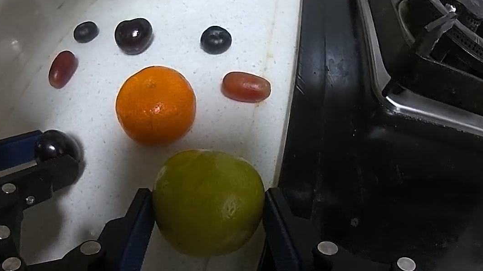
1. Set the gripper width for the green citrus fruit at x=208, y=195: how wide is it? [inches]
roughly 1.7 in
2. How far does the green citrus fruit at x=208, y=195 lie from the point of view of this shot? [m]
Maybe 0.100 m.
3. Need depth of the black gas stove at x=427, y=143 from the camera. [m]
It's 0.139 m away.
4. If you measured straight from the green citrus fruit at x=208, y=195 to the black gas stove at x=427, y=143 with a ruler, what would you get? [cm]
~14.7 cm
